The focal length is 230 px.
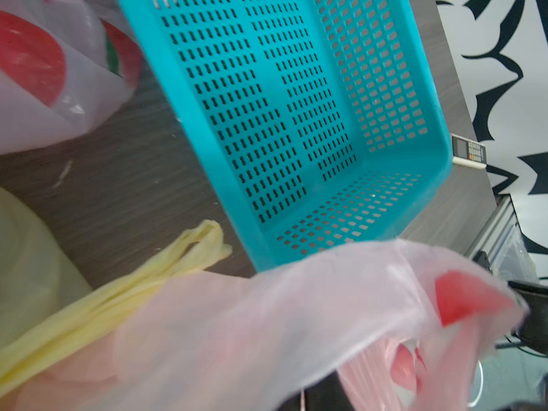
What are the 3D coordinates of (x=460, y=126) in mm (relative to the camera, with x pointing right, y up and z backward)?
(410, 162, -460)

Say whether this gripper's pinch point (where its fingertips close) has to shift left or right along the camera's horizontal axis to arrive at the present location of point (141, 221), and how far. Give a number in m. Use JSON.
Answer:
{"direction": "left", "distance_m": 0.122}

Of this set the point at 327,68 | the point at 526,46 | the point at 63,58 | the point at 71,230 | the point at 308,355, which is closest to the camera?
the point at 308,355

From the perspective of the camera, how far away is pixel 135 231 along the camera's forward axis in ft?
0.68

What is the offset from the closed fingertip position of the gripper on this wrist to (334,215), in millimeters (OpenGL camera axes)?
(56, 39, -143)

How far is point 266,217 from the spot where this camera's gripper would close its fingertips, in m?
0.16

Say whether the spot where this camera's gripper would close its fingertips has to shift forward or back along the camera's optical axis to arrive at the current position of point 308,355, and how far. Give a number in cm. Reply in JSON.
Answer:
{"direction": "back", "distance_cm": 2.5}

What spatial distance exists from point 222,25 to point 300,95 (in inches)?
4.13

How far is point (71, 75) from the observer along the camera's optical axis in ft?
0.48

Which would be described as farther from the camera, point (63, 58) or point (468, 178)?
point (468, 178)

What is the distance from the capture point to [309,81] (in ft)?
0.93

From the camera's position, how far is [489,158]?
1.769 feet

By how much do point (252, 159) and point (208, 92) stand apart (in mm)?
72

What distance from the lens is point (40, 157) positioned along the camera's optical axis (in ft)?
0.61

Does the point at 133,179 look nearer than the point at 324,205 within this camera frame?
Yes

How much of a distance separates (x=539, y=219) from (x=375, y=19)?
0.66 metres

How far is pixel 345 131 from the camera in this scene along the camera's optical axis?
305 mm

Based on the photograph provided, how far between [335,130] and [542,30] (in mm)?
495

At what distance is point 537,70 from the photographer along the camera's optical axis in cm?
41.1

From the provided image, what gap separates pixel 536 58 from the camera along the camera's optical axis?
1.328 ft

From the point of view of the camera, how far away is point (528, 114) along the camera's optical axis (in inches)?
17.64

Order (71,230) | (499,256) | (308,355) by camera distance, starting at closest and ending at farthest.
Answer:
(308,355), (71,230), (499,256)

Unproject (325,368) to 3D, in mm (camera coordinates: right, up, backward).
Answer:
(15, -44, -66)

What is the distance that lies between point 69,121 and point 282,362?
0.576 ft

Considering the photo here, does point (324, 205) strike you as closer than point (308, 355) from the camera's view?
No

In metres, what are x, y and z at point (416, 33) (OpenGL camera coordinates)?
(0.153, 0.173, -0.227)

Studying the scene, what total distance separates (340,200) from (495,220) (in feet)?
1.65
